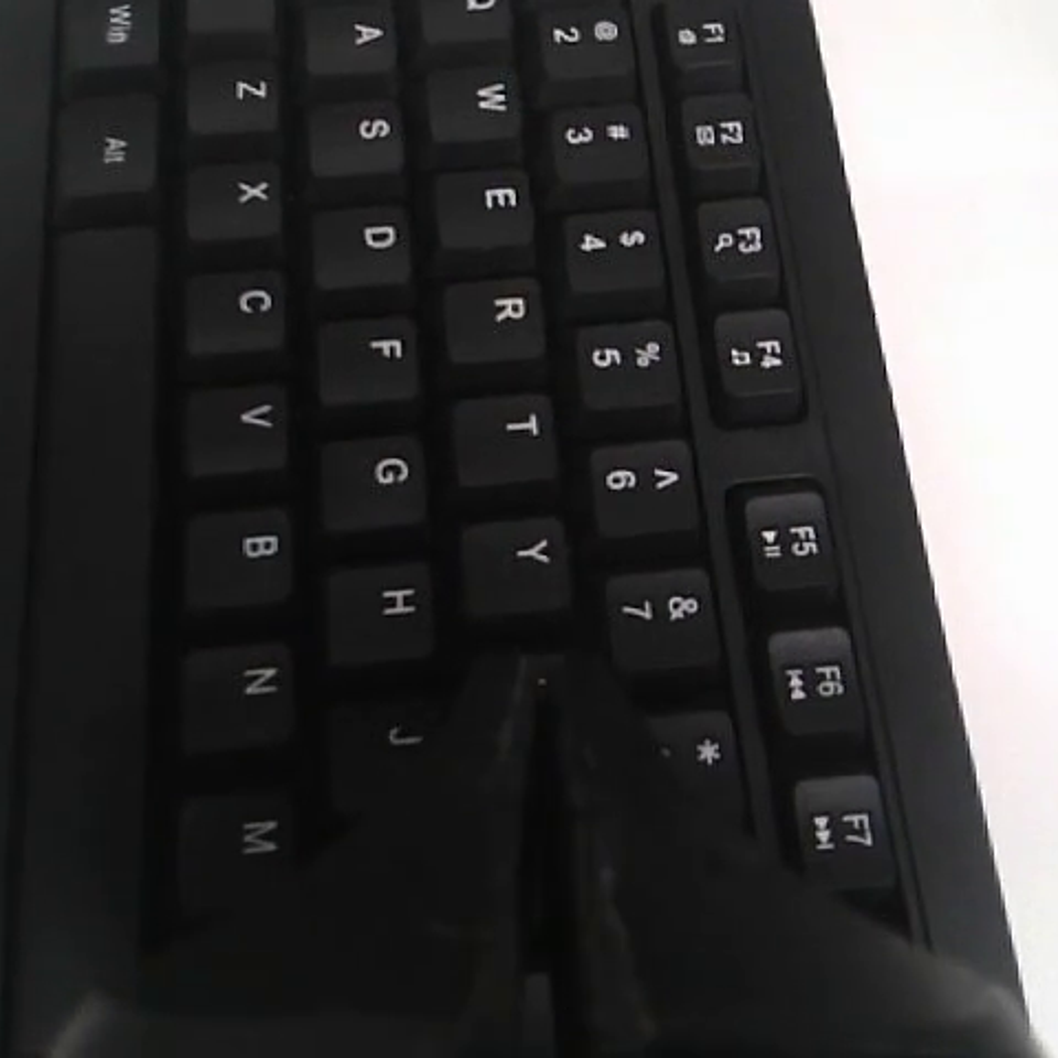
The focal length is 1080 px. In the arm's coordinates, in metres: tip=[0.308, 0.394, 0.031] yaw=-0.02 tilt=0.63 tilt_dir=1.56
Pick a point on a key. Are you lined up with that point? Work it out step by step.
Key: pixel (104, 177)
Going straight down, the gripper lands at: (536, 791)
Gap right in the picture ≈ -0.068 m
Gap up in the picture ≈ 0.091 m
Picture right, in the arm's axes = (cos(yaw), sin(yaw)) = (cos(-0.02), sin(-0.02)) = (1.000, -0.020)
Picture up, in the arm's axes = (-sin(yaw), cos(yaw)) = (0.020, 1.000)
Move = gap right * picture right + gap up * picture up = -0.068 * (1.000, -0.020) + 0.091 * (0.020, 1.000) = (-0.066, 0.092) m
New position = tip + move = (0.308, 0.394) + (-0.066, 0.092) = (0.242, 0.486) m
Distance to move = sqrt((-0.066)^2 + 0.092^2) = 0.113 m
Lined up (within 0.02 m)? 0.113 >= 0.02, so no
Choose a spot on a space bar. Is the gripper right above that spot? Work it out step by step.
Space bar: pixel (76, 920)
Going straight down, the gripper lands at: (536, 791)
Gap right in the picture ≈ -0.058 m
Gap up in the picture ≈ -0.016 m
Picture right, in the arm's axes = (cos(yaw), sin(yaw)) = (cos(-0.02), sin(-0.02)) = (1.000, -0.020)
Picture up, in the arm's axes = (-sin(yaw), cos(yaw)) = (0.020, 1.000)
Move = gap right * picture right + gap up * picture up = -0.058 * (1.000, -0.020) + (-0.016) * (0.020, 1.000) = (-0.058, -0.015) m
New position = tip + move = (0.308, 0.394) + (-0.058, -0.015) = (0.250, 0.379) m
Distance to move = sqrt((-0.058)^2 + (-0.015)^2) = 0.060 m
Lined up (within 0.02 m)? 0.060 >= 0.02, so no
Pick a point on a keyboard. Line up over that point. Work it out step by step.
Keyboard: pixel (389, 340)
Going straight down, the gripper lands at: (536, 791)
Gap right in the picture ≈ -0.022 m
Gap up in the picture ≈ 0.064 m
Picture right, in the arm's axes = (cos(yaw), sin(yaw)) = (cos(-0.02), sin(-0.02)) = (1.000, -0.020)
Picture up, in the arm's axes = (-sin(yaw), cos(yaw)) = (0.020, 1.000)
Move = gap right * picture right + gap up * picture up = -0.022 * (1.000, -0.020) + 0.064 * (0.020, 1.000) = (-0.021, 0.064) m
New position = tip + move = (0.308, 0.394) + (-0.021, 0.064) = (0.287, 0.458) m
Distance to move = sqrt((-0.021)^2 + 0.064^2) = 0.067 m
Lined up before moving (within 0.02 m)? 0.067 >= 0.02, so no
